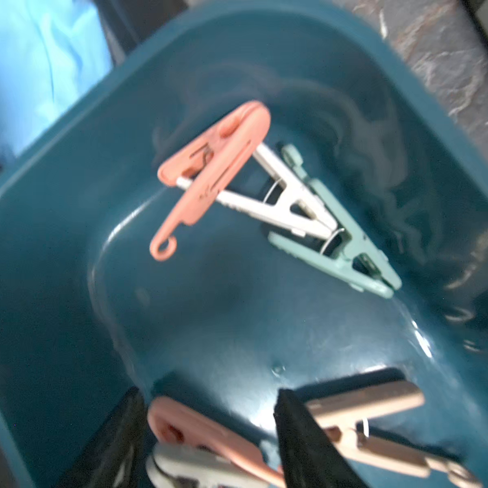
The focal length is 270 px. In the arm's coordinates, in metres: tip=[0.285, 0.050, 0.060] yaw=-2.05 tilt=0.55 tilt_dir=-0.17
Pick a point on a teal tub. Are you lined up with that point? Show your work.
Teal tub: at (16, 295)
Spot straight below the gripper: (233, 354)
Offset right in the image ≈ -0.082 m
Offset up in the image ≈ 0.032 m
Image right, in the arm's axes = (cos(yaw), sin(yaw)) = (cos(-2.05), sin(-2.05)) = (-0.461, -0.887)
Image up, in the arm's axes = (-sin(yaw), cos(yaw)) = (0.887, -0.461)
Move = offset right · image right + offset up · image up = -0.082 · (-0.461, -0.887) + 0.032 · (0.887, -0.461) = (0.066, 0.058) m
Target = tip + move = (0.285, 0.050) + (0.066, 0.058) = (0.351, 0.108) m
Length of the move = √(0.066² + 0.058²) = 0.088 m
Lined up (within 0.02 m)? 0.088 ≥ 0.02, so no
